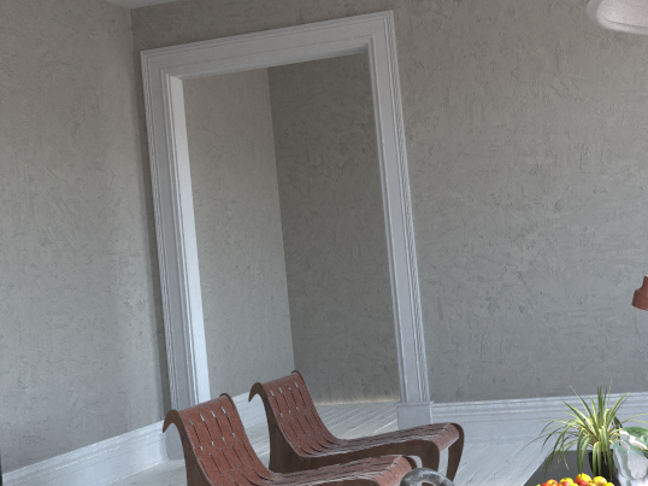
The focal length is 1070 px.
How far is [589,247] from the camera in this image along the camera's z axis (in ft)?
22.3

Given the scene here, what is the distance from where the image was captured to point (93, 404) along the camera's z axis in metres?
7.16

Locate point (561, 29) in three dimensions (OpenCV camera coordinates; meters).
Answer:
(1.55, -1.39, 6.83)

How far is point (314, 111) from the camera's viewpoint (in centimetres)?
1003

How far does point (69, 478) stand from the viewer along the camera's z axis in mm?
6834

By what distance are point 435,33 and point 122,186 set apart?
246 centimetres

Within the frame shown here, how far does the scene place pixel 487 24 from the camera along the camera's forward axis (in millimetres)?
7019

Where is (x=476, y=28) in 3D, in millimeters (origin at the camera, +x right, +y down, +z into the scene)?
(1016, -1434, 7046)

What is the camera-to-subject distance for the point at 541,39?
22.6 feet

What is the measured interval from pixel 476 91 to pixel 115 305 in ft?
9.40

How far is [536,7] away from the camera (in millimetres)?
6892

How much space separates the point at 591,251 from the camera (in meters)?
6.78

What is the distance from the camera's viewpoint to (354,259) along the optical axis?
9.89m

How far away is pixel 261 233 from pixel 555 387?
3.70 metres

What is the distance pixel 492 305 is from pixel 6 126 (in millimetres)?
3235

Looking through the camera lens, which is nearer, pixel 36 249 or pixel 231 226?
pixel 36 249

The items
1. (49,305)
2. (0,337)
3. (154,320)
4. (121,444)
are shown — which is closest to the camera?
(0,337)

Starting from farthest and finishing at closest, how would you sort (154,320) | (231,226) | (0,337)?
(231,226)
(154,320)
(0,337)

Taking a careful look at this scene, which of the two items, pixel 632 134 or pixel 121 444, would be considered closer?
pixel 632 134

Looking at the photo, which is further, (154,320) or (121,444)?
(154,320)

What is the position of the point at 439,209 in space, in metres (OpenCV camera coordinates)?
(0.78, -0.23, 7.16)

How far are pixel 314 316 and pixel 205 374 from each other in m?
2.24

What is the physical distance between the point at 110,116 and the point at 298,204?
279 cm
